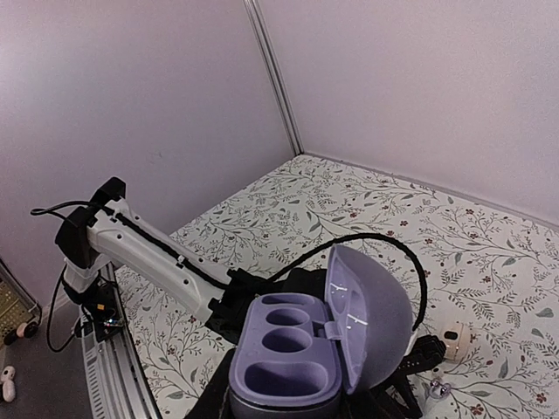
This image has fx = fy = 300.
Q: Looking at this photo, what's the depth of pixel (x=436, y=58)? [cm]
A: From the lens, pixel (x=436, y=58) is about 48.0 centimetres away.
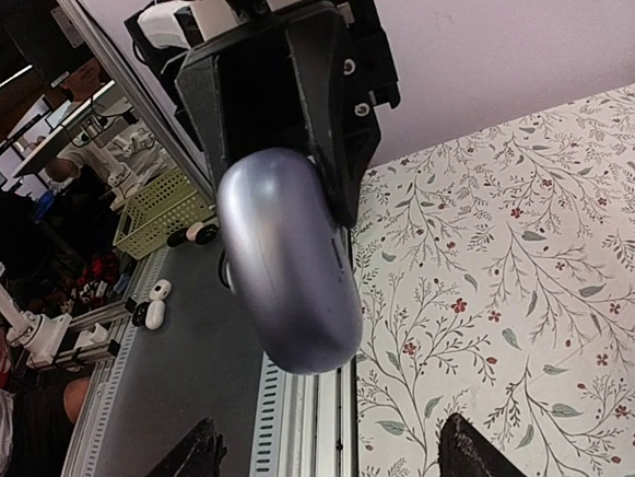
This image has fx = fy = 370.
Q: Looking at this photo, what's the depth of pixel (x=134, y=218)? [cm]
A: From the lens, pixel (x=134, y=218) is about 100.2 centimetres away.
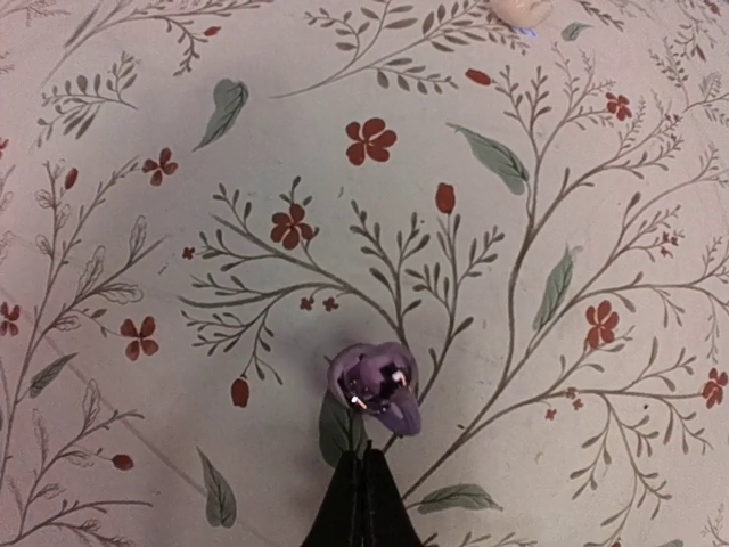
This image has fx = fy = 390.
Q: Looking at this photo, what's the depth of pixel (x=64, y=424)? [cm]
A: From the lens, pixel (x=64, y=424) is about 9.8 centimetres away.
